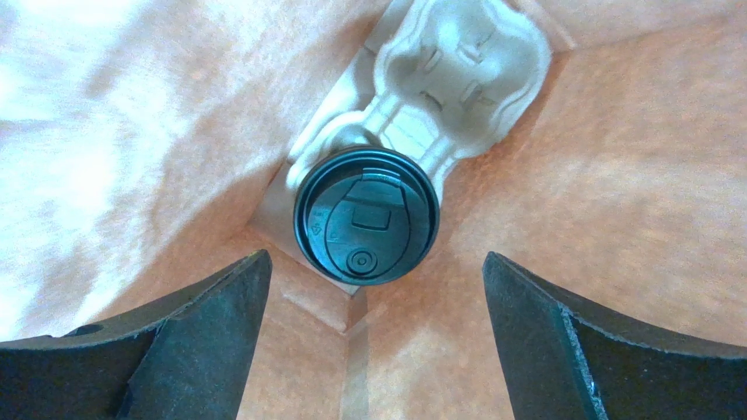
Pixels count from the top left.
Q: Which direction, left or right, aligns the end effector with the pale pulp cup tray seen at (456,70)?
A: right
Q: how far is the pale pulp cup tray seen at (456,70) in front of gripper along the direction its pointing
Give it in mm. Leave out the unit.
A: 197
Q: Report the distance the takeout coffee seen at (366,216) lies ahead of the fingertips along the gripper's heading. Give it in mm. Leave out the unit.
A: 58
